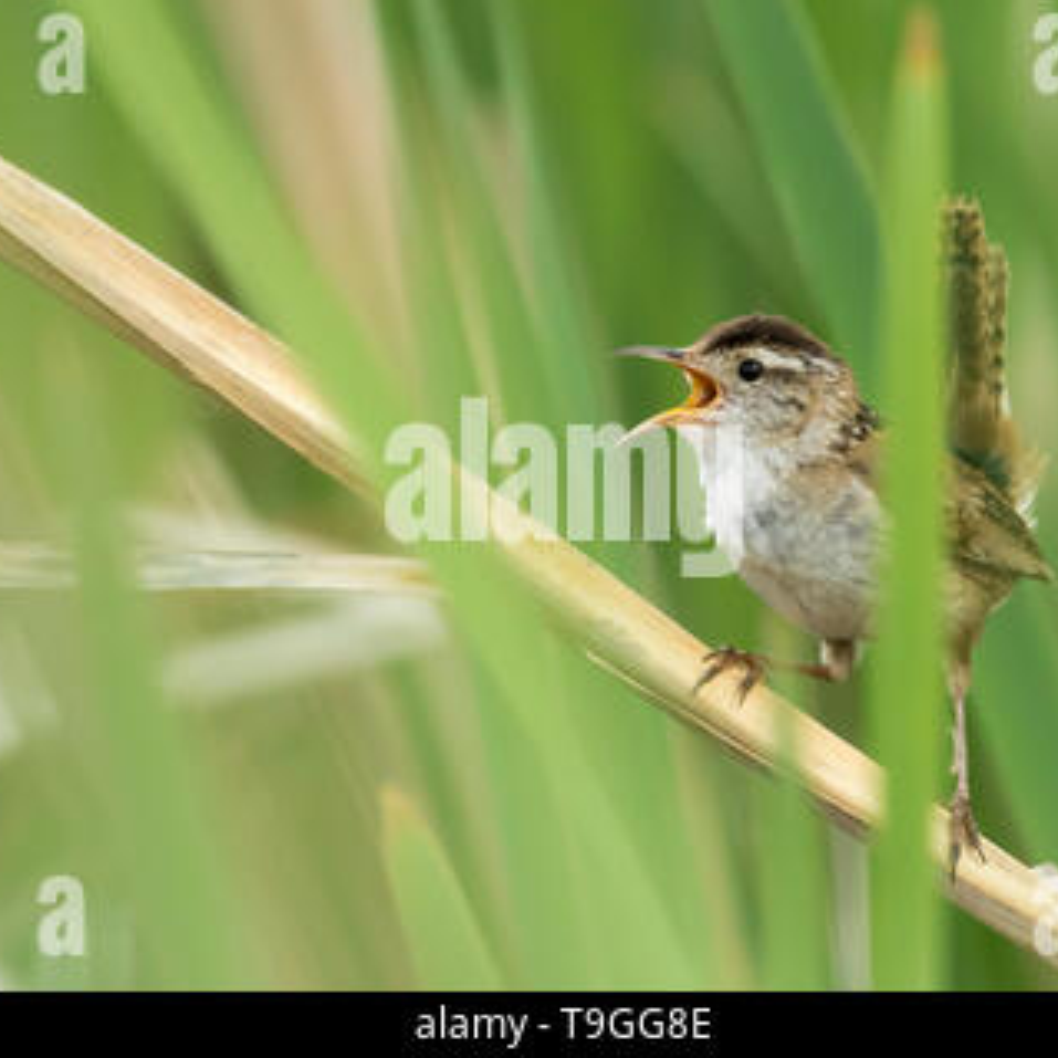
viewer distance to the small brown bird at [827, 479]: 49 cm
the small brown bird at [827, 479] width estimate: 5 cm
